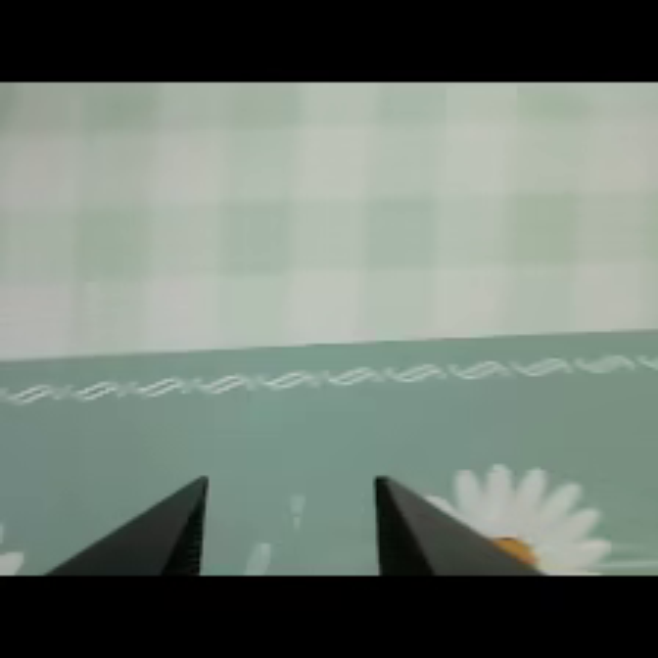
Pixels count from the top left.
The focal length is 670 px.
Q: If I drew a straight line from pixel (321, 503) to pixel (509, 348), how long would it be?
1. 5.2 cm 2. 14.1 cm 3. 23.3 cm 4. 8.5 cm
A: 2.
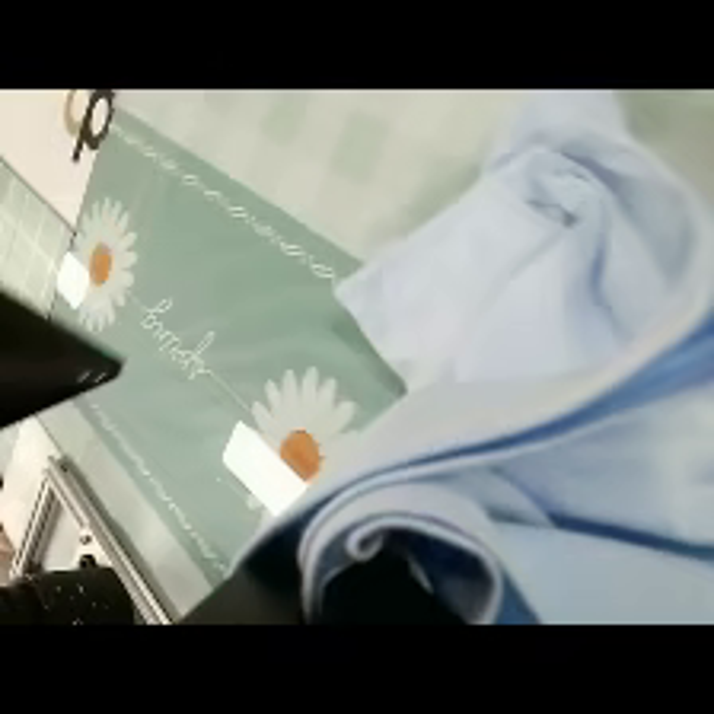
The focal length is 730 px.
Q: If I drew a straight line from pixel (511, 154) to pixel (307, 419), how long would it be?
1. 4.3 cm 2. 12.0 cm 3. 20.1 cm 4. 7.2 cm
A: 3.
